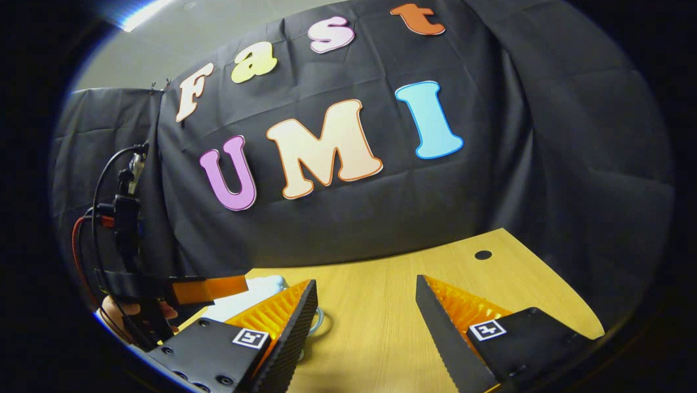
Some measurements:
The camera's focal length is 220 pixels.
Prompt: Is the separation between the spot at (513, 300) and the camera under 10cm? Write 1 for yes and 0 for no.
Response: 0

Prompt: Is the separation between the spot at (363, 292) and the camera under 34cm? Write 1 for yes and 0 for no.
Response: 0

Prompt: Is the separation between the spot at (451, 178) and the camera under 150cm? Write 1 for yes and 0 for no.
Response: 1

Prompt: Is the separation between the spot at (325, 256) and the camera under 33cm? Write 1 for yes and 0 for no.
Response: 0

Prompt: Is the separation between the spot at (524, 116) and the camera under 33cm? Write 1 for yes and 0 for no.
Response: 0

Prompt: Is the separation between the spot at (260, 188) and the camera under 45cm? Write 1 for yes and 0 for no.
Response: 0

